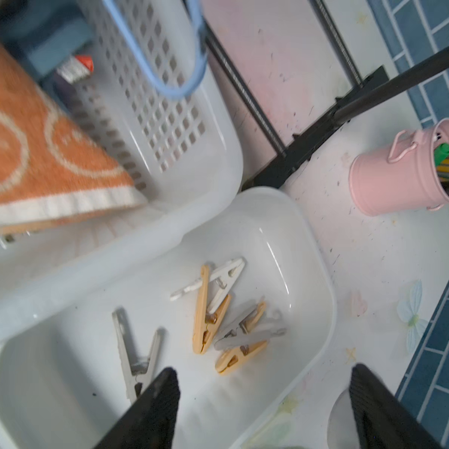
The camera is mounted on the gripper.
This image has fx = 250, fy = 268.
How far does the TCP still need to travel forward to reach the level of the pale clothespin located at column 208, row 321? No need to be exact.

The pale clothespin located at column 208, row 321: 12 cm.

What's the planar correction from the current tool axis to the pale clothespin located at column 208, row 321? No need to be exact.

Go 5 cm left and 9 cm down.

